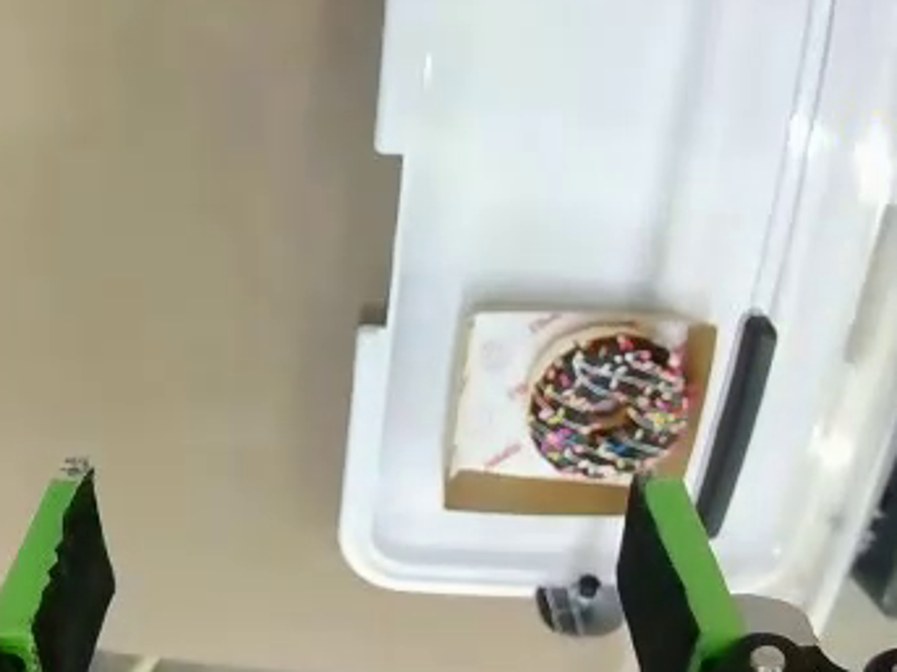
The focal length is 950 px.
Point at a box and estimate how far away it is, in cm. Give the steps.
Pixel: (534, 451)
Opposite edges: (452, 406), (695, 420)
Span in pixels = √((695 − 452)² + (420 − 406)²) = 243 px
Real span ≈ 14.0 cm
Distance from the camera = focal length × real span ÷ span in pixels = 950 × 14.0 ÷ 243 = 54.7 cm
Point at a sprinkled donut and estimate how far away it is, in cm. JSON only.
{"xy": [610, 393], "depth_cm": 49.4}
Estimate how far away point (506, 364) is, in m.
0.526
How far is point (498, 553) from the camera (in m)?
0.557
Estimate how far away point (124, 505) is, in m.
0.589
